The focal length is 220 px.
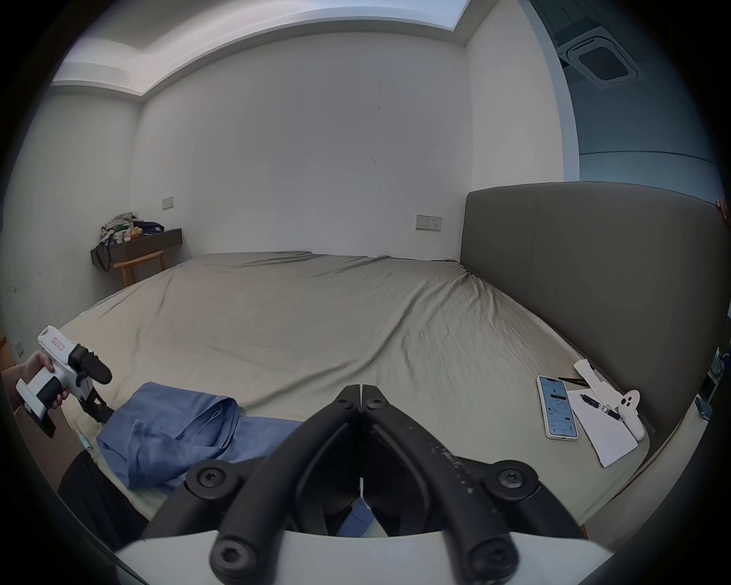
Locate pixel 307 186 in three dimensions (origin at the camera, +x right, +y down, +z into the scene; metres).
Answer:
(-0.390, -0.707, 1.293)

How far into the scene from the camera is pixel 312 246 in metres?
1.440

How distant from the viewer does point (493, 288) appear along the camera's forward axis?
92.5 cm

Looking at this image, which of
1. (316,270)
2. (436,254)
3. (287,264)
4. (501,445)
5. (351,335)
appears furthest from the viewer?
(436,254)

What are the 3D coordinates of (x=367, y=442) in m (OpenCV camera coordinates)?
(0.001, 0.063, 0.077)

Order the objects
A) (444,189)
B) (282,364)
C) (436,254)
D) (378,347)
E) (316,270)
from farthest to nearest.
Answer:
(436,254) → (444,189) → (316,270) → (378,347) → (282,364)

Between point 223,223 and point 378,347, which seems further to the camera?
point 223,223

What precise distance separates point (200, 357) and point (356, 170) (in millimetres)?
1318

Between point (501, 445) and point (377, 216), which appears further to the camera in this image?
point (377, 216)

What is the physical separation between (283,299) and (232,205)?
1145 mm

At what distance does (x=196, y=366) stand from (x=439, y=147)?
1.634m

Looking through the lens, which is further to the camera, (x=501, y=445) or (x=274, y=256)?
(x=274, y=256)

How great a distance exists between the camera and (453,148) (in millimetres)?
1170

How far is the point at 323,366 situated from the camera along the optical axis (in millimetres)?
415

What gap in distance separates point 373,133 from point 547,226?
116.6 centimetres

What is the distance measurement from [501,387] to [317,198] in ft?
4.589

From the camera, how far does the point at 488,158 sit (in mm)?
998

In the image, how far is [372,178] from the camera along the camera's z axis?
4.178 feet

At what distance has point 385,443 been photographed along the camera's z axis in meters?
0.065

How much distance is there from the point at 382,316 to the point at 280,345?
30.2 centimetres

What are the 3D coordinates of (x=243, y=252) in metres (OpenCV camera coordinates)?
(-0.922, -0.305, 1.441)

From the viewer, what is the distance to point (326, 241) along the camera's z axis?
1.427m

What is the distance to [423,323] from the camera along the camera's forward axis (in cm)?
60.0
